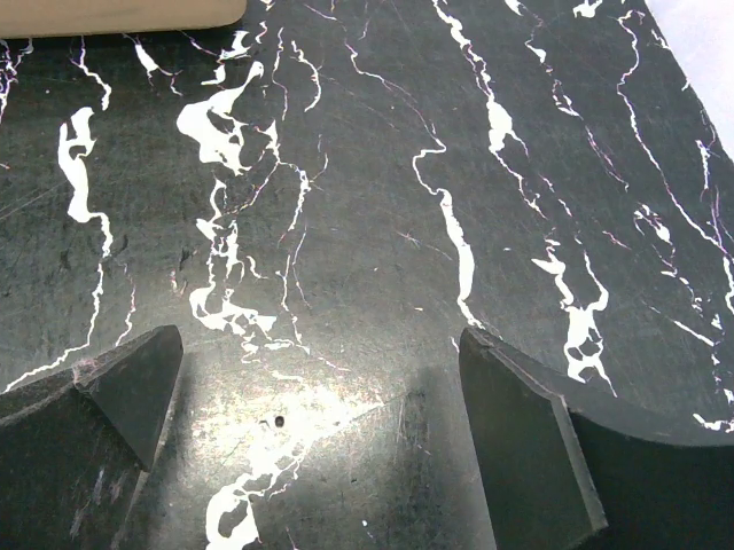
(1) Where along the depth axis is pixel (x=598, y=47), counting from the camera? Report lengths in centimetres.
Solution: 25.8 centimeters
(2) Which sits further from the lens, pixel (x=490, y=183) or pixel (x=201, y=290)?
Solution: pixel (x=490, y=183)
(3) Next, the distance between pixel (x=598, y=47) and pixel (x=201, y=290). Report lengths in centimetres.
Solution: 22.9 centimeters
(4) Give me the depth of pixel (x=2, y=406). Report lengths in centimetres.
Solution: 8.4 centimeters
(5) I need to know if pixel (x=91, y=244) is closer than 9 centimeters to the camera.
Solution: no
